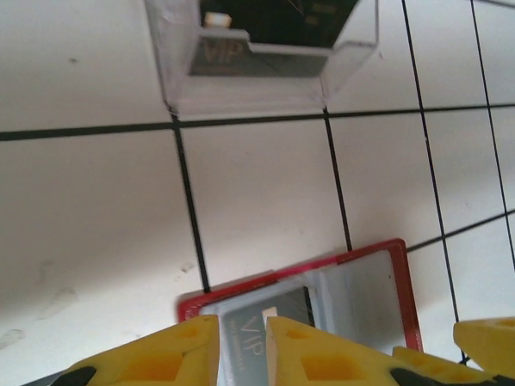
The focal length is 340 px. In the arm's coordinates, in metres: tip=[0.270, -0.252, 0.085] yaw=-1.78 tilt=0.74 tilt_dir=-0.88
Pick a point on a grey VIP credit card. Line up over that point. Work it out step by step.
Grey VIP credit card: at (284, 305)
Where the gripper would land: (161, 294)
Error right in the image ≈ 0.063 m
Error up in the image ≈ -0.009 m
Image right, in the arm's axes = (cos(yaw), sin(yaw)) = (cos(-1.78), sin(-1.78)) = (-0.208, -0.978)
Image up, in the arm's axes = (-sin(yaw), cos(yaw)) = (0.978, -0.208)
Move = error right · image right + error up · image up = 0.063 · (-0.208, -0.978) + (-0.009) · (0.978, -0.208) = (-0.022, -0.060) m
Goal = tip + move = (0.270, -0.252) + (-0.022, -0.060) = (0.248, -0.312) m
Distance to move = √((-0.022)² + (-0.060)²) = 0.064 m
Lined up to begin with (within 0.02 m)? 0.064 ≥ 0.02, so no
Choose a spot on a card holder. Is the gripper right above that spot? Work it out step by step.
Card holder: at (369, 292)
Where the gripper would land: (161, 294)
Error right in the image ≈ 0.128 m
Error up in the image ≈ -0.008 m
Image right, in the arm's axes = (cos(yaw), sin(yaw)) = (cos(-1.78), sin(-1.78)) = (-0.208, -0.978)
Image up, in the arm's axes = (-sin(yaw), cos(yaw)) = (0.978, -0.208)
Move = error right · image right + error up · image up = 0.128 · (-0.208, -0.978) + (-0.008) · (0.978, -0.208) = (-0.034, -0.124) m
Goal = tip + move = (0.270, -0.252) + (-0.034, -0.124) = (0.236, -0.376) m
Distance to move = √((-0.034)² + (-0.124)²) = 0.129 m
Lined up (within 0.02 m)? 0.129 ≥ 0.02, so no
